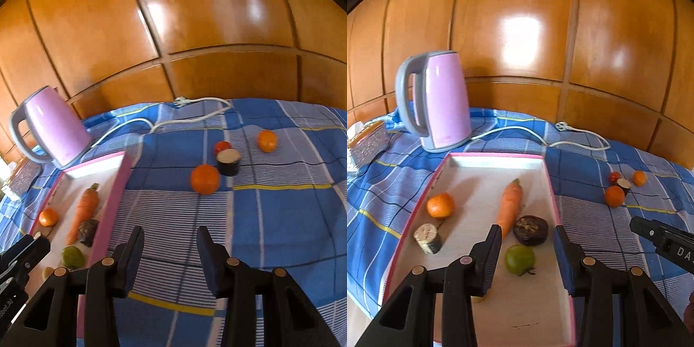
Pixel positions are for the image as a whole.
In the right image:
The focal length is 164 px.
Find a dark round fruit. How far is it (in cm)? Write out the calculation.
Position in the image: (531, 230)
Endpoints: (513, 230), (548, 230)
Size in pixels = 548 - 513 = 35 px
Physical size ≈ 4.2 cm
Depth = focal length * physical size / size in pixels = 164 * 4.2 / 35 = 19.7 cm
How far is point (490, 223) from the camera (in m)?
0.212
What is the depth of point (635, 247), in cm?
19.9
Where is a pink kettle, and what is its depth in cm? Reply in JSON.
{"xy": [437, 101], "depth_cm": 27.3}
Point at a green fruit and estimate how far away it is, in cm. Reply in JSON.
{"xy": [519, 260], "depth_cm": 15.0}
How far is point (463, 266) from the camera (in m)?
0.070
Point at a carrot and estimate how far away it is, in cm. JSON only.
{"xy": [511, 205], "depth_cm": 21.0}
